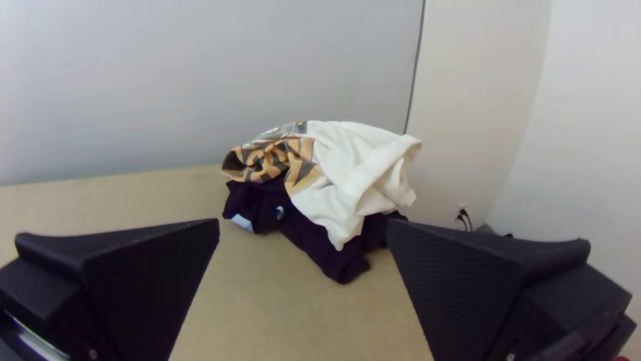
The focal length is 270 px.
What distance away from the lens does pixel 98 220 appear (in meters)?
0.375

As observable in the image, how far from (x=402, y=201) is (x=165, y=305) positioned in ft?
1.069

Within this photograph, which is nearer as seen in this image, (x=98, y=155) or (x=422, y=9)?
(x=98, y=155)

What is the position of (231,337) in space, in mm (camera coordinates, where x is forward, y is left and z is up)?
(271, 101, -188)

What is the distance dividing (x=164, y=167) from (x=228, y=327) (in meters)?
0.447

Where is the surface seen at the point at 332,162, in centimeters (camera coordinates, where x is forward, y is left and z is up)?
(34.0, -1.5, 2.3)

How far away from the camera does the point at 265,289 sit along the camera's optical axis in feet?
1.108

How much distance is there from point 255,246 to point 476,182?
1.196 m

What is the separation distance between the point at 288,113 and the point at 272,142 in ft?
0.904

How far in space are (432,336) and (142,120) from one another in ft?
2.072

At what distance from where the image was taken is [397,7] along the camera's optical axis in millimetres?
582

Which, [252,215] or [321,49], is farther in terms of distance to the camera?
[321,49]

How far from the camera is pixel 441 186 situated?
107.8 cm

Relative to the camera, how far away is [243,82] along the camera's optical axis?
553mm

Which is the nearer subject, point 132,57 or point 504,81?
point 132,57

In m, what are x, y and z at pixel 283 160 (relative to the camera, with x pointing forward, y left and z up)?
(0.387, 0.053, 0.028)

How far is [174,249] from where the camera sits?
0.237 ft

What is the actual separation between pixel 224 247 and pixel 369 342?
246mm

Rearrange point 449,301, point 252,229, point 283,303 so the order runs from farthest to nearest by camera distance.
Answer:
point 252,229 > point 283,303 > point 449,301

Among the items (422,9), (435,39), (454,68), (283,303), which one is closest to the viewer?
(283,303)

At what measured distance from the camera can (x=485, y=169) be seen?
46.53 inches

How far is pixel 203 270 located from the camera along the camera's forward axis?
0.092 m

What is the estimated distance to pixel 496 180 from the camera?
51.42 inches
